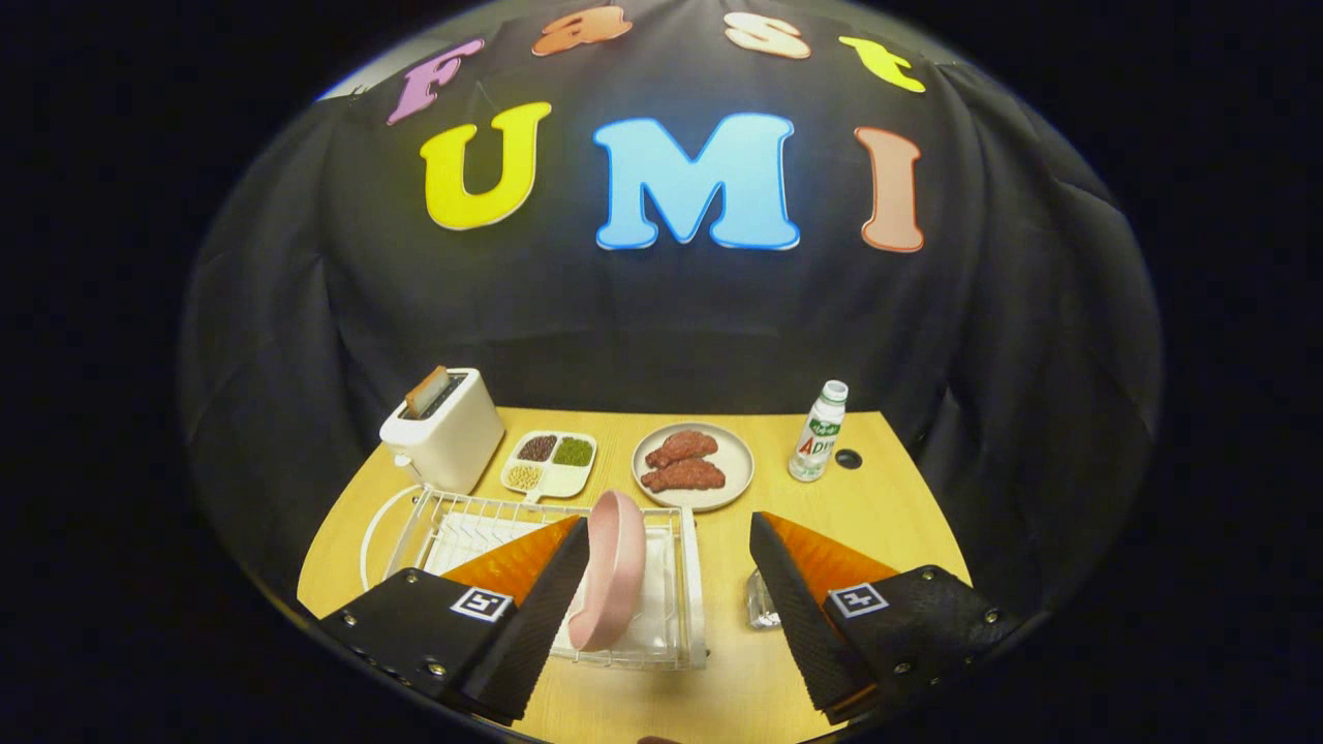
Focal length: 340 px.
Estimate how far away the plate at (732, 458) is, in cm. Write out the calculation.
True size: about 20.6 cm
Opposite edges: (633, 454), (751, 476)
Size in pixels = sqrt((751 - 633)^2 + (476 - 454)^2) = 120 px
Depth = focal length * true size / size in pixels = 340 * 20.6 / 120 = 58.4 cm
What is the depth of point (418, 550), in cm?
34.7
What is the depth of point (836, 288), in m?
0.559
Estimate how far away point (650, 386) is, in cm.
70.6
